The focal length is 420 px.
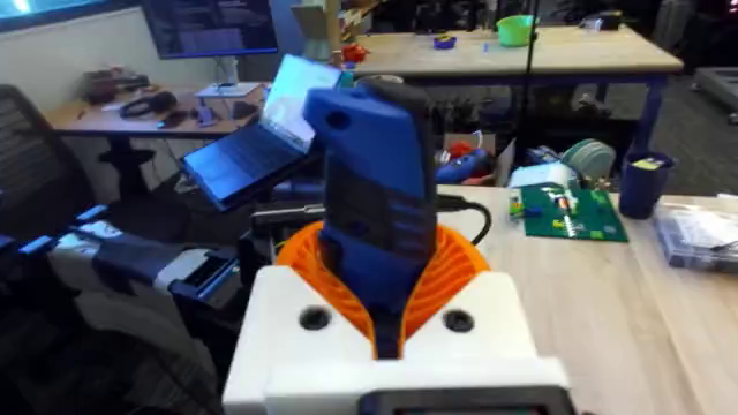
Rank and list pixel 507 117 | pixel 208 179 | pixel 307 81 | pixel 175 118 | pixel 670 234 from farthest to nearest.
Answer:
pixel 507 117 > pixel 175 118 > pixel 307 81 > pixel 208 179 > pixel 670 234

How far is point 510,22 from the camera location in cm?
221.4

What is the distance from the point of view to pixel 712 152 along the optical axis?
2554mm

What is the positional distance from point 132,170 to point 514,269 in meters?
1.881

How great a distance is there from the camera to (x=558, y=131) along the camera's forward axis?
1.869 metres

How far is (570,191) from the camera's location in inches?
31.44

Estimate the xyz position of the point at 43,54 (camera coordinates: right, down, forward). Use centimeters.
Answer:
(-156.6, -69.6, 199.2)

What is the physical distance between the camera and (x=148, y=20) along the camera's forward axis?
1.822 metres

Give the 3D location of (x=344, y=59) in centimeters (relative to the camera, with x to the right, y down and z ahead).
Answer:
(-16.2, -77.2, 228.7)

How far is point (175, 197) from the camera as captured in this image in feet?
8.658

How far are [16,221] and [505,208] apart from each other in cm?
170.1

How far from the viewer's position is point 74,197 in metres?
1.702

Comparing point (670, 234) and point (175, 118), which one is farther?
point (175, 118)

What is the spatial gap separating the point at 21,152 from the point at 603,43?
8.460 ft

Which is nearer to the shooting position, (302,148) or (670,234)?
(670,234)

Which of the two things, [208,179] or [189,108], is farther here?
[189,108]

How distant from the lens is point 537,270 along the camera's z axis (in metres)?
0.630

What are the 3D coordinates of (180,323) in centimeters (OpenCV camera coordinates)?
(-18.3, 11.6, 39.9)

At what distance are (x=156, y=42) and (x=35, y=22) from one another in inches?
25.87

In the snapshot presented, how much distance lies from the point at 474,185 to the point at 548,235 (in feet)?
1.048

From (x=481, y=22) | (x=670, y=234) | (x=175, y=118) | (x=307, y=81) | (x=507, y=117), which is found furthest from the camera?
(x=481, y=22)

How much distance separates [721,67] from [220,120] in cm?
395.6

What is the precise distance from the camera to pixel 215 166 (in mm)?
1080
